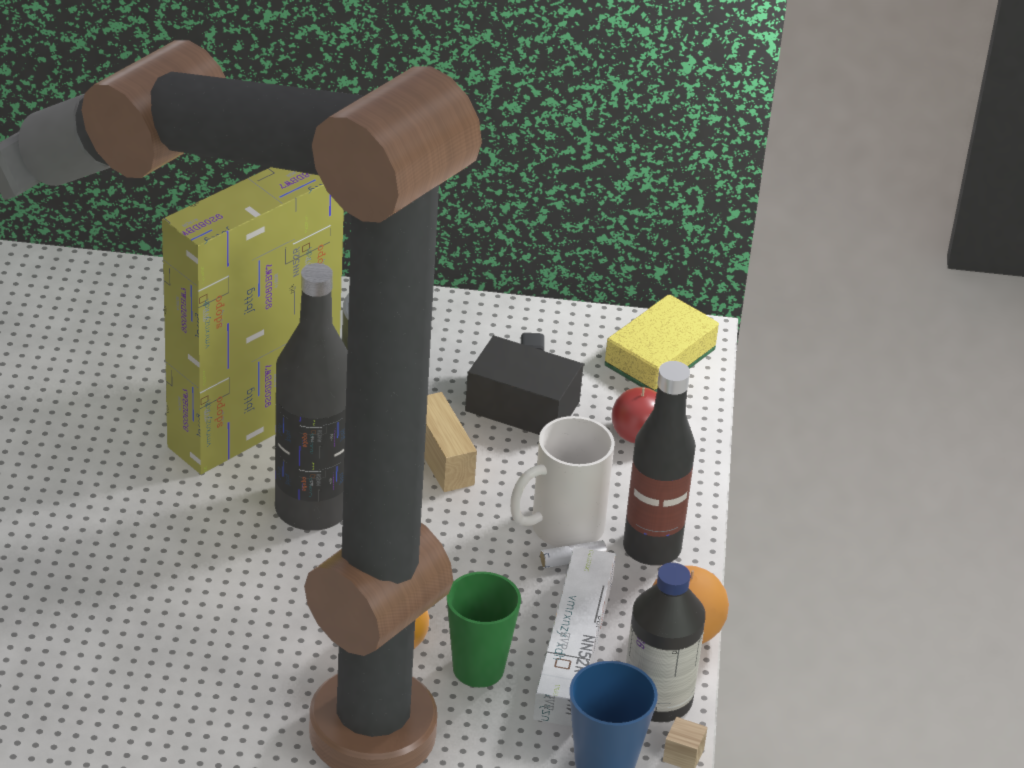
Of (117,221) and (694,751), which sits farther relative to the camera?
(117,221)

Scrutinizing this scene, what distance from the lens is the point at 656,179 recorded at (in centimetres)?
321.6

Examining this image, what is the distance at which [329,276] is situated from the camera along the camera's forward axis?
2712 millimetres

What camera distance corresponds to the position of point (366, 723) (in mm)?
2617

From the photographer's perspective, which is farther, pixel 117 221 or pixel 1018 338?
pixel 1018 338

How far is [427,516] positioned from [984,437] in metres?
1.562

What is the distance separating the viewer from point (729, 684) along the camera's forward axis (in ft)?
12.582

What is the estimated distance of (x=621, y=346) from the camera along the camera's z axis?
10.083 ft

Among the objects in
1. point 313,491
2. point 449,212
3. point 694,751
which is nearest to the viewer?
point 694,751

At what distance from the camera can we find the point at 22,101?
322.9 cm

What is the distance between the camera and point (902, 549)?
13.312ft

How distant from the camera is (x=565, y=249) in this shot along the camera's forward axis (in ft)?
10.799

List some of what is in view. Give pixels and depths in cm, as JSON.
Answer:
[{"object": "cup", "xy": [610, 714], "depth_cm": 266.7}, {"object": "cube", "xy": [685, 743], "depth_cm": 264.9}]

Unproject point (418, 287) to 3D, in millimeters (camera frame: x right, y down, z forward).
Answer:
(-75, -78, 2297)

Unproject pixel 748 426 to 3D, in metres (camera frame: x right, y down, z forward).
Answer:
(0.351, 0.063, 4.241)

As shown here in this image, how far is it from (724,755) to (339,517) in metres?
1.024

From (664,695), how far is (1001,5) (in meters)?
1.864

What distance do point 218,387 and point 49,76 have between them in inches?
20.70
